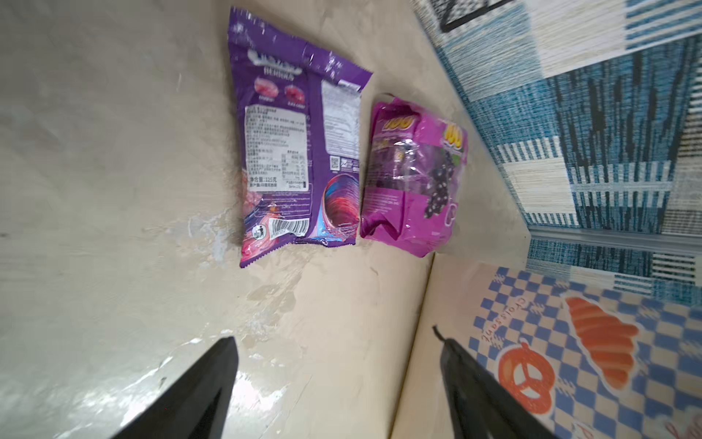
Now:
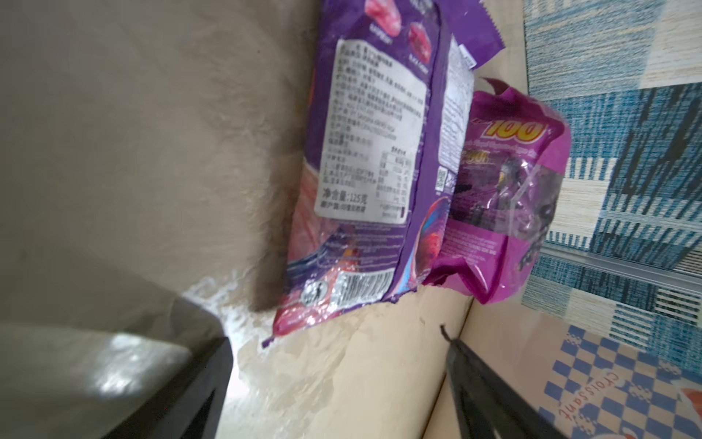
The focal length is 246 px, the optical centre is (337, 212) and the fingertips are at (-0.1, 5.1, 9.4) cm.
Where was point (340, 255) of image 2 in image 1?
[268, 210]
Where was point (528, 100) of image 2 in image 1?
[407, 104]
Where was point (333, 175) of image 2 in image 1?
[253, 170]
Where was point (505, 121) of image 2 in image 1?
[396, 118]
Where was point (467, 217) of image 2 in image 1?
[383, 183]
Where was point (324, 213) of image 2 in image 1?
[252, 189]
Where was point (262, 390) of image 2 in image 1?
[242, 283]
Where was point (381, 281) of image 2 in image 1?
[300, 225]
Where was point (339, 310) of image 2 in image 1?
[276, 239]
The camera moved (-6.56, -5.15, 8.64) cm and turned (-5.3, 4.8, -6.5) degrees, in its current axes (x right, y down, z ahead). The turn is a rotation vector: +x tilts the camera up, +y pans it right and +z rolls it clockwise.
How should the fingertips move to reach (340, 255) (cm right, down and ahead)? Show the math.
Match in image 1: (268, 210)
Lens distortion: small
Corrected for the turn = (268, 210) rotated by (5.3, -4.8, 6.5) degrees = (247, 178)
Shift in x = 247 - 340 = -93 px
Pixels from centre = 247 - 337 = -90 px
Depth = (focal length · move right - pixels from centre · move ahead) / shift = (246 · (-6.56) - (-90) · 8.64) / (-93) = (-1613.76 - (-777.6)) / (-93) = -836.16 / (-93) = 9.0 cm
Right of the camera = (x - centre x) · depth / focal length = (340 - 337) · 9.0 / 246 = 0.1 cm
Down from the camera = (y - centre y) · depth / focal length = (255 - 212) · 9.0 / 246 = 1.6 cm
Offset = (right, down, depth) - fingertips = (0.1, 1.6, 9.0) - (-0.1, 5.1, 9.4) = (0.2, -3.5, -0.4) cm
Is that point where the fingertips would close? no
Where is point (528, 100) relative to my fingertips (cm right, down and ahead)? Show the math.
Match in image 1: (407, 104)
Lens distortion: small
Corrected for the turn = (407, 104) rotated by (5.3, -4.8, 6.5) degrees = (401, 86)
Shift in x = 401 - 528 = -127 px
Pixels from centre = 401 - 337 = 64 px
Depth = (focal length · move right - pixels from centre · move ahead) / shift = (246 · (-6.56) - 64 · 8.64) / (-127) = (-1613.76 - 552.96) / (-127) = -2166.72 / (-127) = 17.1 cm
Right of the camera ≈ 13.4 cm
Down from the camera ≈ -7.2 cm
Offset = (right, down, depth) - fingertips = (13.4, -7.2, 17.1) - (-0.1, 5.1, 9.4) = (13.5, -12.3, 7.7) cm
Is that point where the fingertips would close? no
